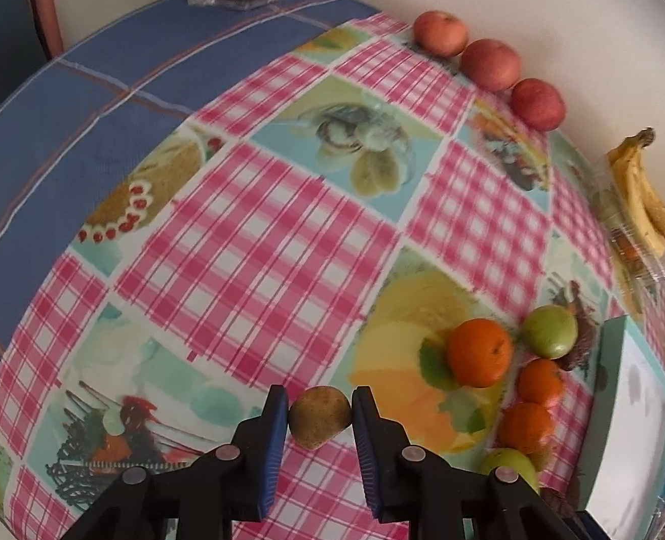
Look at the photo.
I need to know which of pixel x=137, y=207 and pixel x=466, y=237 is farther from the camera. Pixel x=466, y=237
Say the depth of pixel x=365, y=234. 18.5 cm
Can you tell how far pixel x=158, y=350 is from the camera? 13.3 cm
Range to pixel x=358, y=245? 18.2 cm
Assess if pixel x=264, y=300 is at a larger distance from the camera than pixel x=207, y=392. True or false? True
What's the distance between pixel x=466, y=237 and pixel x=264, y=300? 14.6 cm
